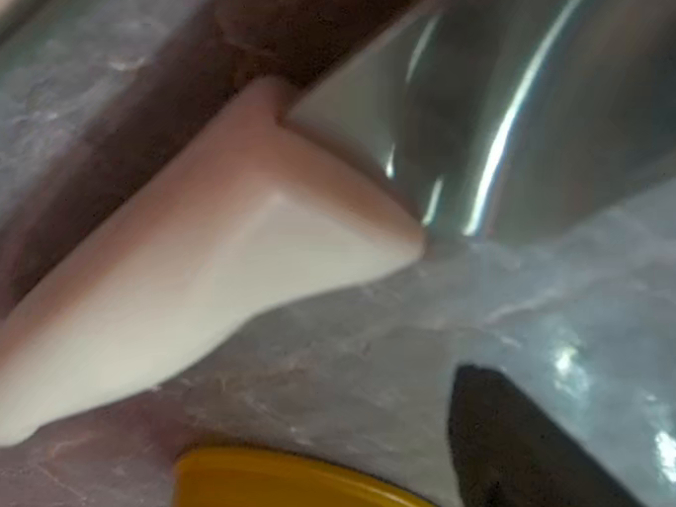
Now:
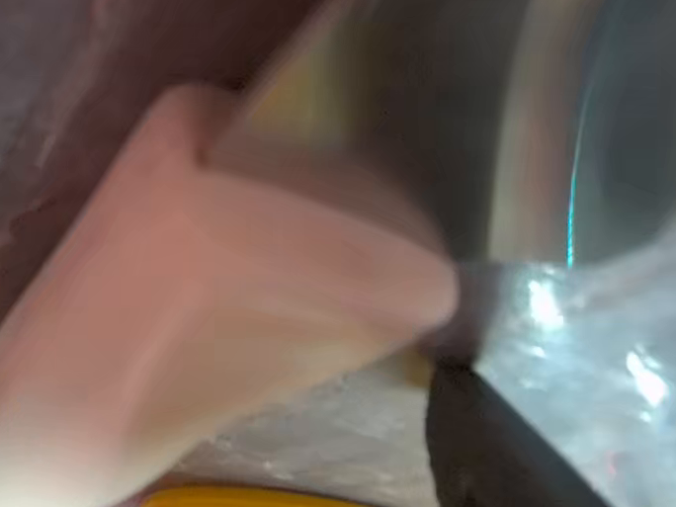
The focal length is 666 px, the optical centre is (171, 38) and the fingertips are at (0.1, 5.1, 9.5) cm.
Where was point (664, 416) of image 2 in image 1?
[606, 407]
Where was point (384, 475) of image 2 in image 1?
[388, 446]
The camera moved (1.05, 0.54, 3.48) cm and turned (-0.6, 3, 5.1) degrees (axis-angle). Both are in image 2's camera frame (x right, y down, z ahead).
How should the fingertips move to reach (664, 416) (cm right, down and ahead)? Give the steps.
Match in image 1: (606, 407)
Lens distortion: small
Without the rotation = (606, 407) rotated by (0.6, -3, -5.1) degrees = (585, 349)
Disparity in x = 585 - 664 = -79 px
Pixels from centre = 585 - 171 = 414 px
Depth = (focal length · move right - pixels from centre · move ahead) / disparity = (666 · 1.05 - 414 · 3.48) / (-79) = (699.3 - 1440.72) / (-79) = -741.42 / (-79) = 9.4 cm
Right of the camera ≈ 7.0 cm
Down from the camera ≈ 5.0 cm
Offset = (right, down, depth) - fingertips = (7.0, 5.0, 9.4) - (0.1, 5.1, 9.5) = (6.9, -0.1, -0.1) cm
Between the fingers? no
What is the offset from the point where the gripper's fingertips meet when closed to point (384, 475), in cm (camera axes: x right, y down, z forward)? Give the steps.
Match in image 1: (388, 446)
Lens distortion: small, but non-square pixels can throw off triangulation
Estimated depth ≈ 13.8 cm
Right of the camera ≈ 4.4 cm
Down from the camera ≈ 8.5 cm
Offset = (right, down, depth) - fingertips = (4.4, 8.5, 13.8) - (0.1, 5.1, 9.5) = (4.3, 3.4, 4.3) cm
Between the fingers? no
